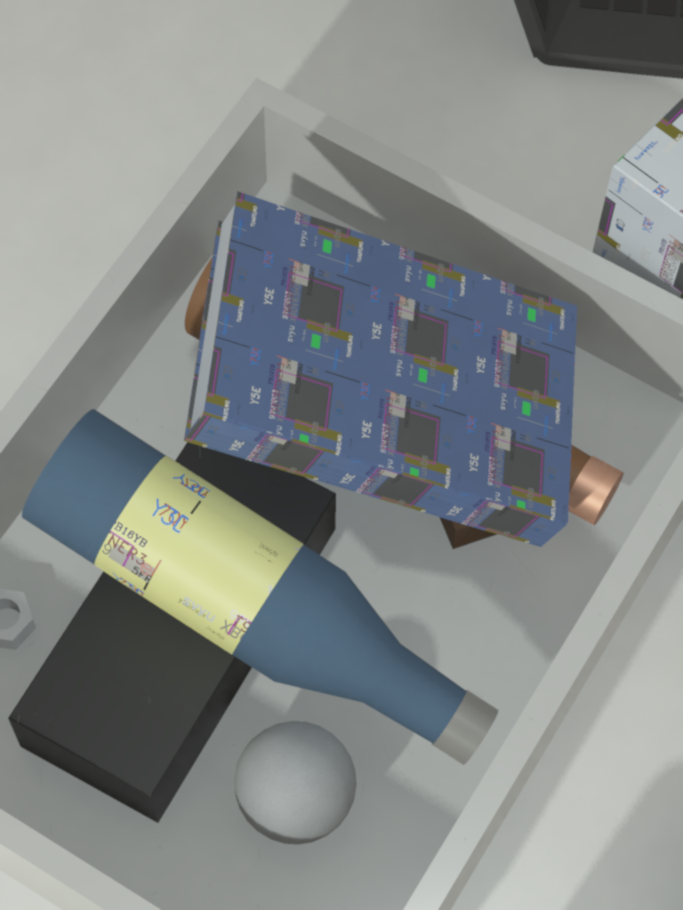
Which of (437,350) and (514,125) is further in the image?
(514,125)

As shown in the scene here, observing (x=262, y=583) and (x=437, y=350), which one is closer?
(x=262, y=583)

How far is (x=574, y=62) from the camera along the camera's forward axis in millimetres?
1171

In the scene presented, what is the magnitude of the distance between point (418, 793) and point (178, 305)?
0.293 m

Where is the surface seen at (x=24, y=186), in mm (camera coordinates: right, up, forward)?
(-174, 147, 1141)

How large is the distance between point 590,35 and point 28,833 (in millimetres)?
554

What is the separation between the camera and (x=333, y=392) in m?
0.955

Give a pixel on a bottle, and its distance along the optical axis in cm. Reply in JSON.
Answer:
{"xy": [240, 581], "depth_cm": 92.6}

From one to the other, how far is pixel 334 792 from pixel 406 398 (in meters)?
0.184

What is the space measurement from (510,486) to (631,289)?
0.429 feet

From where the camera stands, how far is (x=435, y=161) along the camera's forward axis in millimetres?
1151

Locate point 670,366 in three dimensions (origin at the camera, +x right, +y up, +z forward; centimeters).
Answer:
(16.8, 4.5, 106.3)

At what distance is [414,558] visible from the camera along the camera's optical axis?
1.047 meters

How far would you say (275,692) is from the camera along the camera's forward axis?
101.6cm

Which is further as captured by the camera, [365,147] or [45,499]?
[365,147]

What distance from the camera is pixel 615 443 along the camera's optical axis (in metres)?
1.076

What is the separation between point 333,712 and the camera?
101.2 centimetres

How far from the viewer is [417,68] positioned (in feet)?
3.861
